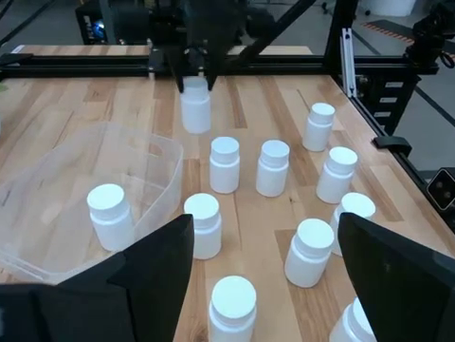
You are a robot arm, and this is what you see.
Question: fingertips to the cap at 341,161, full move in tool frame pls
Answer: right by 11.2 cm, down by 5.9 cm, forward by 26.7 cm

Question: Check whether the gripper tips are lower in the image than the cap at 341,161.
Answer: yes

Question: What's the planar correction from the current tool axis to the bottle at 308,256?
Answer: right by 5.3 cm, down by 11.8 cm

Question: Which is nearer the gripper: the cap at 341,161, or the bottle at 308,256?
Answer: the bottle

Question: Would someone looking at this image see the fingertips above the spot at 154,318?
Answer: yes

